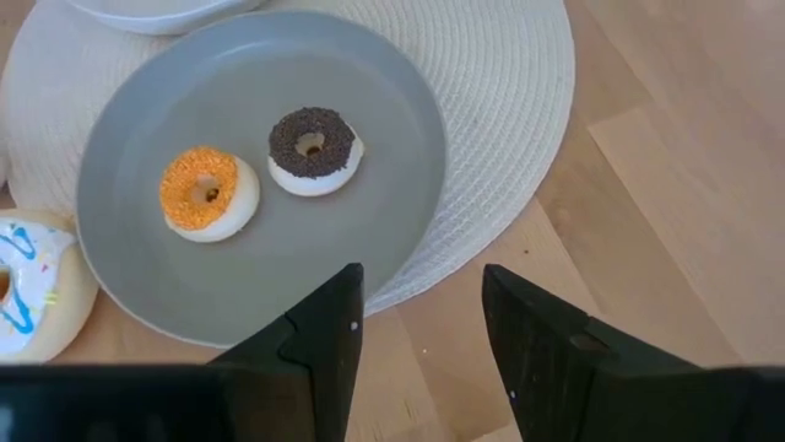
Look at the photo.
| the grey plate at column 146, row 233 forward separation from the gripper tips along the gripper's pointing direction (centimetres) | 10.0 |
| the grey plate at column 146, row 233 sideways correction (centimetres) | 14.4 to the left |
